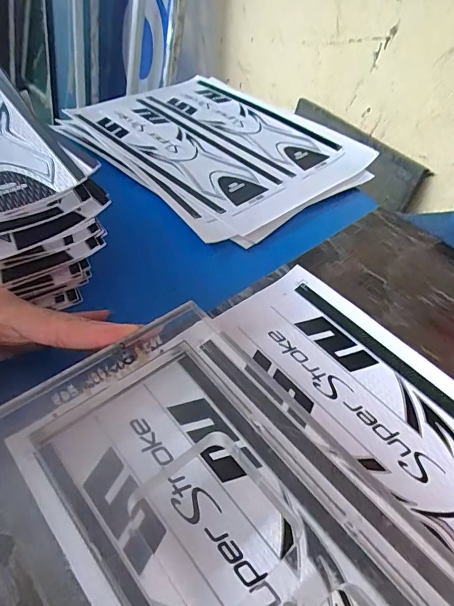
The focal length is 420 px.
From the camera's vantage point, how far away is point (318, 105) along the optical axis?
1144 mm

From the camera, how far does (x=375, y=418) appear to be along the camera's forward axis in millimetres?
261

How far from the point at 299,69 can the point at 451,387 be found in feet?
3.863

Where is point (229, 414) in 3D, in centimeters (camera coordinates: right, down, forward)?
(0.2, 6.4, 24.1)

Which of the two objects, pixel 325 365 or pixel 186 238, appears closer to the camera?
pixel 325 365

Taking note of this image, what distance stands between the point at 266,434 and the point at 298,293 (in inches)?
5.14

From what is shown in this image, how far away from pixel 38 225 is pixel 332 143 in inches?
15.11

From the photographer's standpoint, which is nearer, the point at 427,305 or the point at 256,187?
the point at 427,305

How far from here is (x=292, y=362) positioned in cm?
28.5

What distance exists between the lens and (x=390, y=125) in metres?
1.019

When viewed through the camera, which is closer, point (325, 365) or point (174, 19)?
point (325, 365)

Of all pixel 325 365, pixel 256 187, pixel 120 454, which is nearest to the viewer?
pixel 120 454

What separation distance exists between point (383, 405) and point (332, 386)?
0.033 metres

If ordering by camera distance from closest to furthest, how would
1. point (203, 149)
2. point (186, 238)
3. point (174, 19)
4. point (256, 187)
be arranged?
point (186, 238)
point (256, 187)
point (203, 149)
point (174, 19)

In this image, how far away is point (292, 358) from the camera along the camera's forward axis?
0.288 m

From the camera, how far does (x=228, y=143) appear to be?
0.529 metres

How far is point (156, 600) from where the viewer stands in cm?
18.7

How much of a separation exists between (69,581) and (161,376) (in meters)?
0.110

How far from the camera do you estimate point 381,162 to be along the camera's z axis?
101.8 cm

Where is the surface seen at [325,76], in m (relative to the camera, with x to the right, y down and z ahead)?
(0.291, -0.668, 1.231)

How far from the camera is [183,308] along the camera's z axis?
281 millimetres

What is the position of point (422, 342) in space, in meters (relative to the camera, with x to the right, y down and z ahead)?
(0.143, 0.029, 0.304)

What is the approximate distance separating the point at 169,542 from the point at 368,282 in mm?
242
